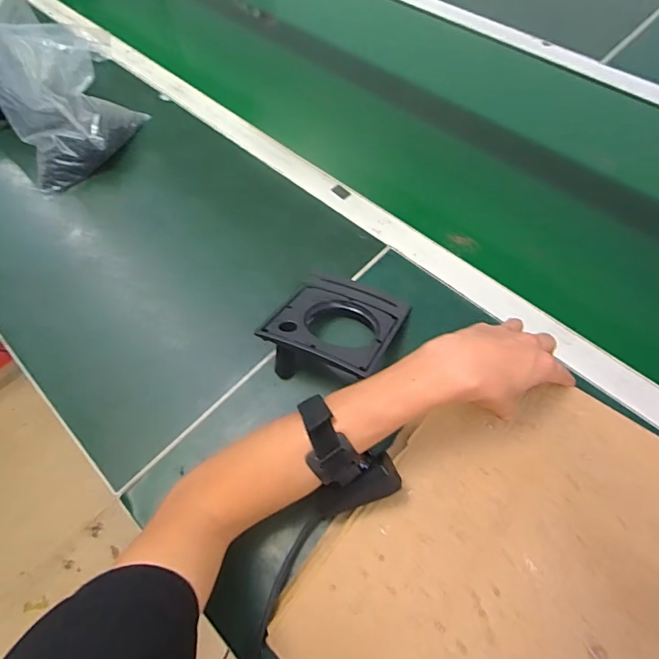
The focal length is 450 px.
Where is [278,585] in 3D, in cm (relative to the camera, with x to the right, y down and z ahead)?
(-4.3, 21.5, 38.2)

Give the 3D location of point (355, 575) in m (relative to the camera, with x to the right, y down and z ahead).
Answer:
(0.021, 0.203, 0.376)

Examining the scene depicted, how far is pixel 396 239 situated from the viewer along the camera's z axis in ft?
1.831

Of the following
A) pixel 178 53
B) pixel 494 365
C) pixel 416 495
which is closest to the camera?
pixel 494 365

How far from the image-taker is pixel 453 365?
1.099 feet

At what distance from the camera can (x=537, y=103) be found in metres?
0.978

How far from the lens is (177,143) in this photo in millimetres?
679

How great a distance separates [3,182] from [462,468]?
0.726m

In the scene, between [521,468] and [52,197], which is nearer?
[521,468]

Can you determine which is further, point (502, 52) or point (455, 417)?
point (502, 52)

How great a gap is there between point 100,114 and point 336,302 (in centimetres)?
43.9

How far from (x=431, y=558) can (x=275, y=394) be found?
21.0 cm

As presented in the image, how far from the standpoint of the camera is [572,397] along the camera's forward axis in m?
0.434

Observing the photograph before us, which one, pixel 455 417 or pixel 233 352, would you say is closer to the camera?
pixel 455 417

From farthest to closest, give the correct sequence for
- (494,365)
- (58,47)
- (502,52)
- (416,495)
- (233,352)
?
(502,52)
(58,47)
(233,352)
(416,495)
(494,365)

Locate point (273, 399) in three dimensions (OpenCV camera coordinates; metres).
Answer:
(-0.058, 0.072, 0.471)

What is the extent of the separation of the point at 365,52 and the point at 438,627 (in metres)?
1.260

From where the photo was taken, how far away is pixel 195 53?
1.283 metres

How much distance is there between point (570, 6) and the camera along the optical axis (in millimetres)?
912

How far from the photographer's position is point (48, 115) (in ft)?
2.099

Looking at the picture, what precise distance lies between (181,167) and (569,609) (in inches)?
26.72

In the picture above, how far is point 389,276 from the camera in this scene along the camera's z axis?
0.533 metres

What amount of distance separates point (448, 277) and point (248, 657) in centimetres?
41.9
